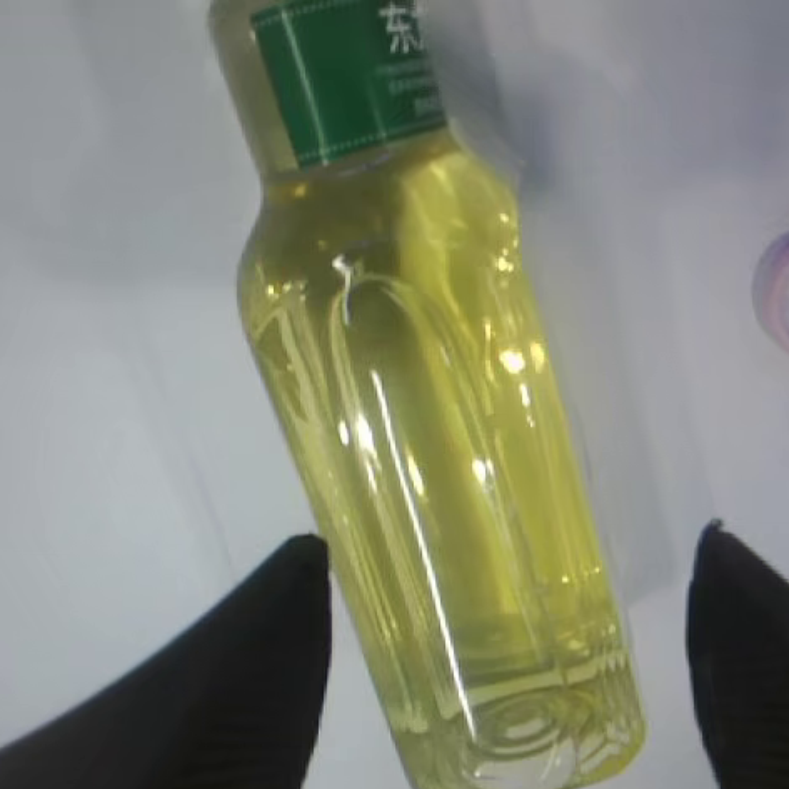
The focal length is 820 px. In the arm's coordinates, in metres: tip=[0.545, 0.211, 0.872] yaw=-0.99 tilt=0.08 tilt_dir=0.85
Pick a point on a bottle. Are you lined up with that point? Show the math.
Bottle: pixel (437, 502)
Where the gripper would land: (513, 444)
Offset right in the picture ≈ -0.016 m
Offset up in the picture ≈ -0.010 m
Picture right, in the arm's axes = (cos(yaw), sin(yaw)) = (cos(-0.99), sin(-0.99)) = (0.549, -0.836)
Picture up, in the arm's axes = (-sin(yaw), cos(yaw)) = (0.836, 0.549)
Move = offset right * picture right + offset up * picture up = -0.016 * (0.549, -0.836) + (-0.010) * (0.836, 0.549) = (-0.017, 0.008) m
New position = tip + move = (0.545, 0.211) + (-0.017, 0.008) = (0.528, 0.219) m
Length of the move = sqrt((-0.017)^2 + 0.008^2) = 0.019 m
Lined up (within 0.02 m)? 0.019 < 0.02, so yes
